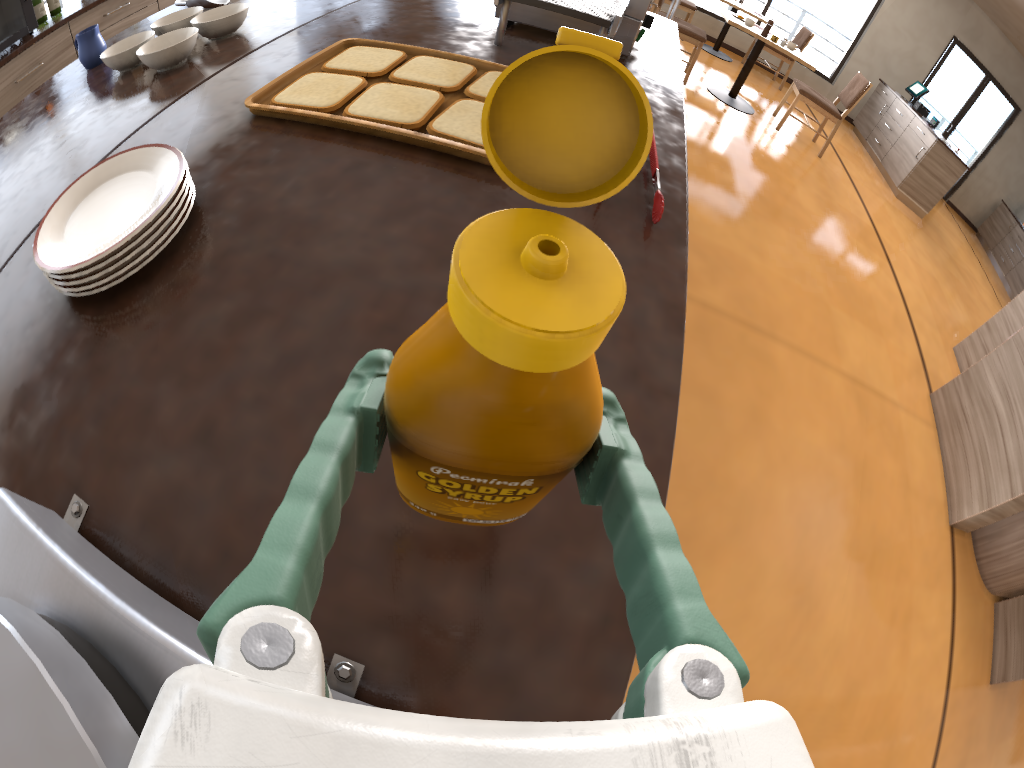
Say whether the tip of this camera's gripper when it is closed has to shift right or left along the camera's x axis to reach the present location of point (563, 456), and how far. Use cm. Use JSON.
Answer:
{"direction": "right", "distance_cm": 2.6}

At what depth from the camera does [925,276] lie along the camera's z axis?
2.621 meters

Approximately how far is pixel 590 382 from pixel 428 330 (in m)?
0.045

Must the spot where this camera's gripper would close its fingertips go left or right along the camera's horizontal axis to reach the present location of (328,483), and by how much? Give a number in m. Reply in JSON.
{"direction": "left", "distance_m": 0.034}

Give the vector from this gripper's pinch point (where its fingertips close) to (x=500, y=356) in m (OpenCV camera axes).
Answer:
(0.008, -0.015, -0.085)

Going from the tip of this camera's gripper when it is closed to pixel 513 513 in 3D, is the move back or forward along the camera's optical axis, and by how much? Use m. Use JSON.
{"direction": "forward", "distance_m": 0.020}

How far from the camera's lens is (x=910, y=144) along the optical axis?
3.047 m

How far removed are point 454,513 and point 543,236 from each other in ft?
0.471

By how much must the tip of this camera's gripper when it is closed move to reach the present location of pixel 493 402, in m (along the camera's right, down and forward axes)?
(0.006, -0.005, -0.068)

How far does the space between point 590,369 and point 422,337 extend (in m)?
0.045

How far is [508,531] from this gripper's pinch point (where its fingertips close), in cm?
14.2

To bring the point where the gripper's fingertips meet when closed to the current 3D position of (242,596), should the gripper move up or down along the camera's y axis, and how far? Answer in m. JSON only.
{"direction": "down", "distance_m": 0.029}

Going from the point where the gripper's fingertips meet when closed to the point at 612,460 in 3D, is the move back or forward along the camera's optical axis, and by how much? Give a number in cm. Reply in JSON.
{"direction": "back", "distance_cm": 3.2}

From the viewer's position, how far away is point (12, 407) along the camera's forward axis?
23.0 cm

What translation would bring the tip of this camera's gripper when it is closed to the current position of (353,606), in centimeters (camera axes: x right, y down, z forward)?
(-8.8, 12.9, 6.9)

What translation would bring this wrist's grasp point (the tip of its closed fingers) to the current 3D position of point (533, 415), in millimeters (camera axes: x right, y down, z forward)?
(15, -2, -62)

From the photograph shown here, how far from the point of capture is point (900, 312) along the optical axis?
217.0 cm

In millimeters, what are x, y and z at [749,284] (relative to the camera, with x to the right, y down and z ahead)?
(1092, -458, 1845)

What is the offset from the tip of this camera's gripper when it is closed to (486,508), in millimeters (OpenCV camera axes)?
(-1, 42, 7)

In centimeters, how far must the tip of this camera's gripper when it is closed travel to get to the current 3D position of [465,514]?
5.4
